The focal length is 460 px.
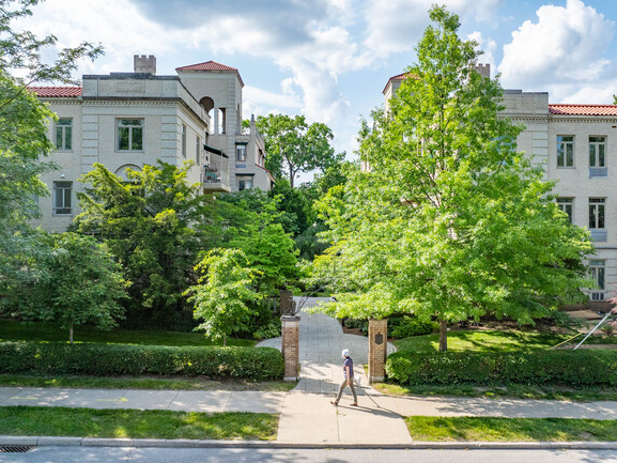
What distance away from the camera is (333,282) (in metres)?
15.7

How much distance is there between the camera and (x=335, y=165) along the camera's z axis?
201 feet

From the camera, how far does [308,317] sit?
2481 cm

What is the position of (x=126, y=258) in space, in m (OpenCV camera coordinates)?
(-7.24, 1.07, 18.62)

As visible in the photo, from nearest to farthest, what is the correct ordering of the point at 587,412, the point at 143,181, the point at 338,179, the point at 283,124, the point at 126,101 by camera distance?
the point at 587,412, the point at 143,181, the point at 126,101, the point at 338,179, the point at 283,124

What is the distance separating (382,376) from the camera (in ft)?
45.7

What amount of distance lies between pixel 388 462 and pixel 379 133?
10.6 m

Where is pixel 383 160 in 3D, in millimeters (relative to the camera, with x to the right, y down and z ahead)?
(2483, -2338, 15158)

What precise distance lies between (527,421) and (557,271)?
484cm

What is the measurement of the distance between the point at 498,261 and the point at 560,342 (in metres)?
8.28

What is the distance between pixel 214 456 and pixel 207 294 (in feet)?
19.6

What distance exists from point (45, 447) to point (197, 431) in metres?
3.05

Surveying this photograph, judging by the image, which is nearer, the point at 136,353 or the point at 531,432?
the point at 531,432

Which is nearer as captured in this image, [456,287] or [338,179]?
[456,287]

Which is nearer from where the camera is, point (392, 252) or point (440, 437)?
point (440, 437)

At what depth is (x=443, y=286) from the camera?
1267 centimetres

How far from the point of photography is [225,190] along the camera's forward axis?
29.0 meters

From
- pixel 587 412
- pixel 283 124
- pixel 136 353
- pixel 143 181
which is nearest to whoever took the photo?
pixel 587 412

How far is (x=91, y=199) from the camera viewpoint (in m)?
19.9

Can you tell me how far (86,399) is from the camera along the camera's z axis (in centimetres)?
1207

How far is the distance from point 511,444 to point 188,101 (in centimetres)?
2224

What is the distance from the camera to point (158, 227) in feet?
62.1

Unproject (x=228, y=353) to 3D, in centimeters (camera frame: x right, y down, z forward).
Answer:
(-238, 363, 1380)
